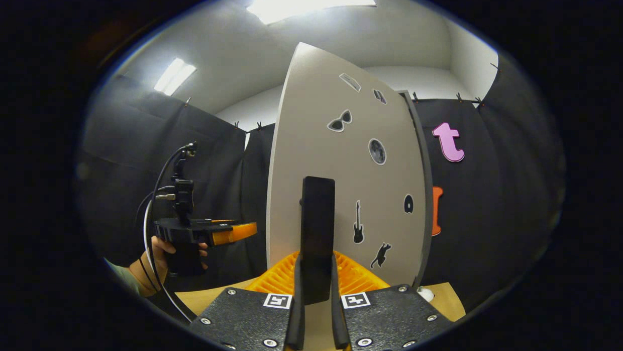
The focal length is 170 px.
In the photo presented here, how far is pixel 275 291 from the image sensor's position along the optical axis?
0.243 feet

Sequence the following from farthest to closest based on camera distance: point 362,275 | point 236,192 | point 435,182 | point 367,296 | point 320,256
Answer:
point 236,192 → point 435,182 → point 320,256 → point 362,275 → point 367,296

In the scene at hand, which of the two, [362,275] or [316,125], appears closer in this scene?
[362,275]

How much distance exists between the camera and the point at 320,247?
0.433 feet

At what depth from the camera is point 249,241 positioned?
2.938ft

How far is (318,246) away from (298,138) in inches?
5.14

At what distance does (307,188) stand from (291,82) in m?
0.163

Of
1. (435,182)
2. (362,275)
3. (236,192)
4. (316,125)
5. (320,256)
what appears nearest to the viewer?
(362,275)

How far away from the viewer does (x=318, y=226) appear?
0.138 meters

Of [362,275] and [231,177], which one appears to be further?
[231,177]

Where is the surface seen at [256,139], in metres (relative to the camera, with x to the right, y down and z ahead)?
(-0.379, -0.284, 1.055)

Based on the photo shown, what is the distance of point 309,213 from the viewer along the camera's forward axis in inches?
5.41

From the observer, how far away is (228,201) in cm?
97.4

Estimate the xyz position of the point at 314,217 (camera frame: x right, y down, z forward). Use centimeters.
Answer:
(0.2, 4.3, 13.8)

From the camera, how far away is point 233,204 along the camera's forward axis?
3.187 feet

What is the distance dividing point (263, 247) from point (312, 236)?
2.905 feet

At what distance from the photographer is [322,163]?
0.188 metres

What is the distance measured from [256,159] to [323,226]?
0.953 m

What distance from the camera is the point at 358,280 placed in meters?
0.083

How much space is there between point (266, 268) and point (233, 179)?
2.287ft

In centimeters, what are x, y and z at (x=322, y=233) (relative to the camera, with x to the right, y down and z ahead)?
(1.0, 5.9, 13.8)

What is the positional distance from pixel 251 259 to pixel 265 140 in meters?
0.912
